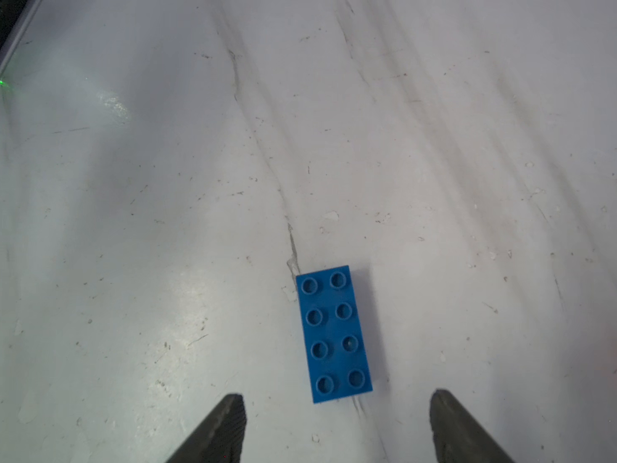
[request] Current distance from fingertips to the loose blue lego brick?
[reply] 6.0 centimetres
